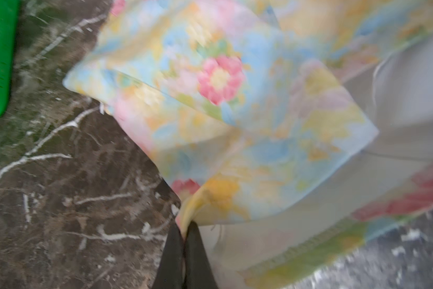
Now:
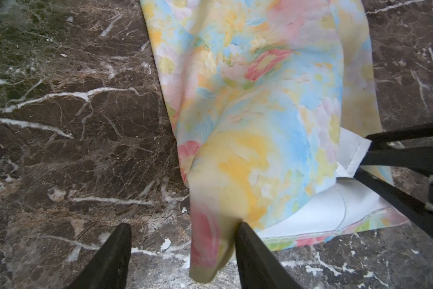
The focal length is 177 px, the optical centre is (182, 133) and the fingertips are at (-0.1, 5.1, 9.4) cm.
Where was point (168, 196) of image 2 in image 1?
[142, 185]
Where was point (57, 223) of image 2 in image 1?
[70, 222]
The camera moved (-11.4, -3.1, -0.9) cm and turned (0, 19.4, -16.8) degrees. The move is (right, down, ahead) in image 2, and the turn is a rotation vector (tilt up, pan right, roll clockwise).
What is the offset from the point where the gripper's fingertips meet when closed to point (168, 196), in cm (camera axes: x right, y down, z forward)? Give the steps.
Match in image 1: (142, 185)
Lens distortion: small
Without the rotation = (142, 185) rotated by (0, -19.4, 16.8) degrees = (55, 168)
Parallax in x = 55 - 168 = -113 px
Pixels from centre = 55 - 182 = -127 px
Depth = (focal length * move right - pixels from centre * move ahead) / parallax = (177 * (-11.4) - (-127) * (-0.9)) / (-113) = (-2017.8 - 114.3) / (-113) = -2132.1 / (-113) = 18.9 cm
Right of the camera ~ -1.4 cm
Down from the camera ~ 6.2 cm
Offset = (right, down, depth) - fingertips = (-1.4, 6.2, 18.9) - (-0.1, 5.1, 9.4) = (-1.3, 1.1, 9.5) cm
Between the fingers? no
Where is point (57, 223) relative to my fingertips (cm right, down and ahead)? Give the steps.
Match in image 1: (70, 222)
Lens distortion: small
Without the rotation = (70, 222) rotated by (0, -19.4, 16.8) degrees = (-77, 196)
Parallax in x = -77 - 57 = -134 px
Pixels from centre = -77 - 182 = -259 px
Depth = (focal length * move right - pixels from centre * move ahead) / parallax = (177 * (-11.4) - (-259) * (-0.9)) / (-134) = (-2017.8 - 233.1) / (-134) = -2250.9 / (-134) = 16.8 cm
Right of the camera ~ -11.9 cm
Down from the camera ~ 7.9 cm
Offset = (right, down, depth) - fingertips = (-11.9, 7.9, 16.8) - (-0.1, 5.1, 9.4) = (-11.8, 2.8, 7.4) cm
Between the fingers? no
